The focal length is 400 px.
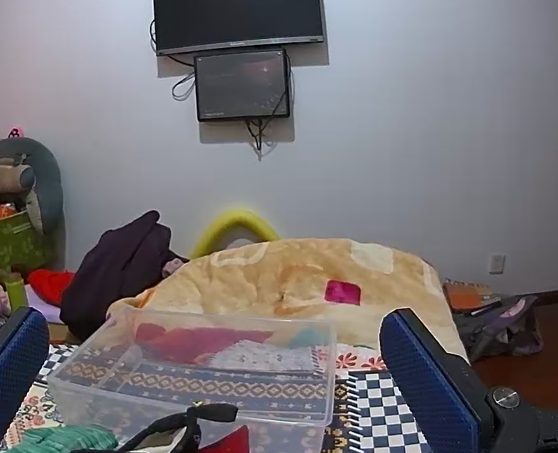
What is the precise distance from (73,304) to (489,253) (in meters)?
1.803

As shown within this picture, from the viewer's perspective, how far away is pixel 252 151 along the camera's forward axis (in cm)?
172.2

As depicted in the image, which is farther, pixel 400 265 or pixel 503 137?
pixel 503 137

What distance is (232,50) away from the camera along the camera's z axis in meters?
1.556

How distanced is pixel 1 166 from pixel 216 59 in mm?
1200

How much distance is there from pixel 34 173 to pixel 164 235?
3.194ft

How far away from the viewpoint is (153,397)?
15.74 inches

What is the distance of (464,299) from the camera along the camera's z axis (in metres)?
1.561

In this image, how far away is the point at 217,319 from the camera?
1.440ft

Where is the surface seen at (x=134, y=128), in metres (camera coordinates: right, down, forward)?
(-0.664, -0.458, 1.720)

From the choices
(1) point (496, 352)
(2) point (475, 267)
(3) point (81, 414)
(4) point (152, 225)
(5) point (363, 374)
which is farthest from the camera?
(2) point (475, 267)

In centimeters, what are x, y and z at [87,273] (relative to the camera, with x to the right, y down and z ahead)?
(-52.9, 13.8, 101.1)

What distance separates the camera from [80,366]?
35.4 centimetres

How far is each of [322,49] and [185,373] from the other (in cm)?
151.1

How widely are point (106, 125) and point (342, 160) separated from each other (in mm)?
1112

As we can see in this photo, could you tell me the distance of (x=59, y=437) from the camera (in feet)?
0.877

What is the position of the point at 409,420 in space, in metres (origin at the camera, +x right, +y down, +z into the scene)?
(0.139, 0.197, 0.356)

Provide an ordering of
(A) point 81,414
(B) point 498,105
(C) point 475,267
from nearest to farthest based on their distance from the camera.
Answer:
(A) point 81,414
(B) point 498,105
(C) point 475,267

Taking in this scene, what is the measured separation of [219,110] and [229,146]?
17.8 cm

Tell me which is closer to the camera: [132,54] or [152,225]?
[152,225]

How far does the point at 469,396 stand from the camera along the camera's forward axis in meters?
0.078

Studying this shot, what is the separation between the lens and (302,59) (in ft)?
5.274

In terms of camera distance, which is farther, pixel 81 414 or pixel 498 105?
pixel 498 105
